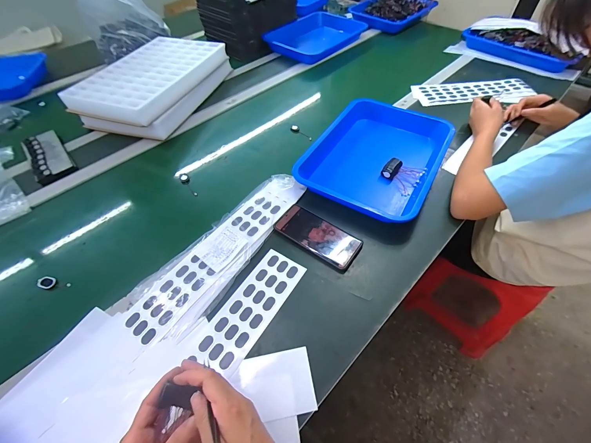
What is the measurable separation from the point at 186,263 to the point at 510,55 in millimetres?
1174

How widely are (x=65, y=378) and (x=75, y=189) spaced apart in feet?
1.331

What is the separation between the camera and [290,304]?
0.452 meters

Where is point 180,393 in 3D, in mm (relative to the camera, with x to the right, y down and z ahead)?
(-137, 205, 328)

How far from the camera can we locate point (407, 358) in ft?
3.339

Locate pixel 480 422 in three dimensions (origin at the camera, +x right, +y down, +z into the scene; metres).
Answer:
(0.608, 0.663, 0.904)

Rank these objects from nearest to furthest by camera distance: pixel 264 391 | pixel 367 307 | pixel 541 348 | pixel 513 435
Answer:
pixel 264 391
pixel 367 307
pixel 513 435
pixel 541 348

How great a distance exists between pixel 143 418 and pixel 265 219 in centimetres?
34.4

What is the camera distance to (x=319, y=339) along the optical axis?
0.417 meters

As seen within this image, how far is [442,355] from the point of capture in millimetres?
1021

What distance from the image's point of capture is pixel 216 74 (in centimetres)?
85.8

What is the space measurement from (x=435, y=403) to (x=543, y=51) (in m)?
1.197

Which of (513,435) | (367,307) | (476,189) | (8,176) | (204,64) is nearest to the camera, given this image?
(367,307)

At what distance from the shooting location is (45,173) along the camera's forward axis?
0.618m

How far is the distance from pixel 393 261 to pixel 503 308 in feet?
1.943

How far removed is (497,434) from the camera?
2.904ft

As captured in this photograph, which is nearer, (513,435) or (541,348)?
(513,435)

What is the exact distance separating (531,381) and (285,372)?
109.0 cm

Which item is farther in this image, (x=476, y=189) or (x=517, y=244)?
(x=517, y=244)

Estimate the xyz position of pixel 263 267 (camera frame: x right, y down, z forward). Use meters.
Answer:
(-0.058, 0.082, 0.492)

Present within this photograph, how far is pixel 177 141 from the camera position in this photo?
0.748 m

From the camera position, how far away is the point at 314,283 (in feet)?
1.546

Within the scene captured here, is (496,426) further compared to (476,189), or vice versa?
(496,426)
